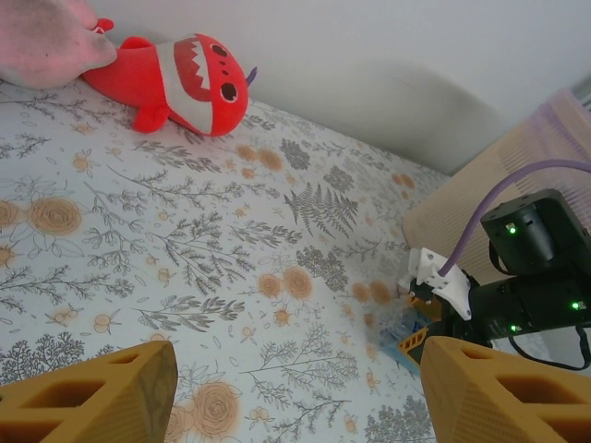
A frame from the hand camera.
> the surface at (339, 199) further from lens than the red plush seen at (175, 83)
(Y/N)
Y.
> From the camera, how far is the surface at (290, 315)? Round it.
41 centimeters.
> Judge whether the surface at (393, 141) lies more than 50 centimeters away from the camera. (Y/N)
Y.
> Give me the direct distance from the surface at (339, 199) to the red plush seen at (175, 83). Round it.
30 centimeters.
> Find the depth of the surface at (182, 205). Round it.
41 centimeters.
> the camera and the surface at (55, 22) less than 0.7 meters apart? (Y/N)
Y.
